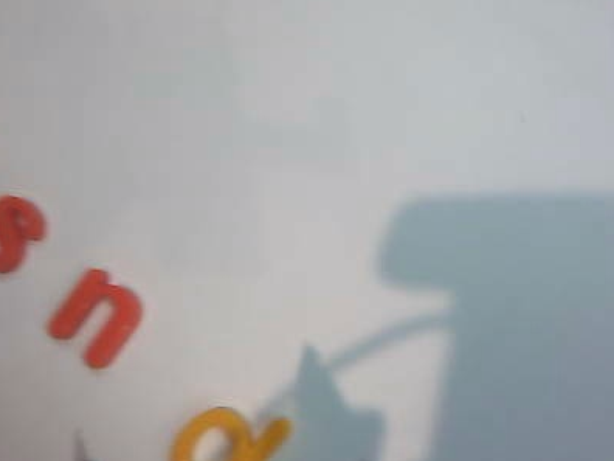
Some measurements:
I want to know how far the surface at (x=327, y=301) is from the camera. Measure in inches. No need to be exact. Estimated at 8 in.
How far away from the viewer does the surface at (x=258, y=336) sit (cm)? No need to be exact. That's 21 cm.
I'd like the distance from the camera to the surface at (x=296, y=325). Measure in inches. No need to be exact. The camera is 8 in from the surface at (x=296, y=325).
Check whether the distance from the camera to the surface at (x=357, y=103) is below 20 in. Yes.
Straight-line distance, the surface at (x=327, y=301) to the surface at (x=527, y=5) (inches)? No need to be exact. Estimated: 4 in.
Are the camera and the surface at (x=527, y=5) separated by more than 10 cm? Yes.
